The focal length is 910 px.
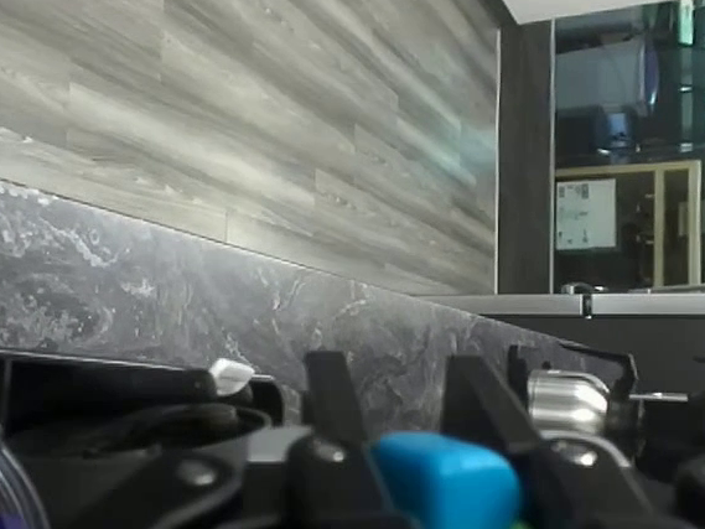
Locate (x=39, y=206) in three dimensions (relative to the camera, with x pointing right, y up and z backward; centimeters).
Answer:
(-16.8, 3.1, -47.3)

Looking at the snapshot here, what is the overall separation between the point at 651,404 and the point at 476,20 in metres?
3.95

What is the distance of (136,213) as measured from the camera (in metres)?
2.11

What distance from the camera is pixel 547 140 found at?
5322 mm

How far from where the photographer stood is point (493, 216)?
17.344 ft

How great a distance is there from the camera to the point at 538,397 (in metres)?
1.47

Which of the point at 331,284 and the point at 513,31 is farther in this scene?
the point at 513,31

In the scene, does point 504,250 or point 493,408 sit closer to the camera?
point 493,408

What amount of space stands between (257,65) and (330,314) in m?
2.04

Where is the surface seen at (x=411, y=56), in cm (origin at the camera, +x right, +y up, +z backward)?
(25.1, 91.8, -413.0)

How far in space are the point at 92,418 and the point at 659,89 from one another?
529.5cm

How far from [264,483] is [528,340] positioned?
4.878ft

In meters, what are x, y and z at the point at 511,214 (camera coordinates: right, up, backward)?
(0.875, 0.274, -5.279)

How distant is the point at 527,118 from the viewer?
17.727 feet

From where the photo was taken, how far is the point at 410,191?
4.05 m

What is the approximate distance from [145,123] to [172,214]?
9.57 inches

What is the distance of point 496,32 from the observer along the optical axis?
553.6cm

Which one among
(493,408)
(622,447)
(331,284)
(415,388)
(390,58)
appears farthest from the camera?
(390,58)

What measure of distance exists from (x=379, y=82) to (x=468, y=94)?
4.481ft

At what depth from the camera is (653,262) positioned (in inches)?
193.21

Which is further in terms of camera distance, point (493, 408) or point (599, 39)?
point (599, 39)

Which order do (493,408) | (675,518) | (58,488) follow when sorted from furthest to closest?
(58,488), (493,408), (675,518)

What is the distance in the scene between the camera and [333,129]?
3.29m
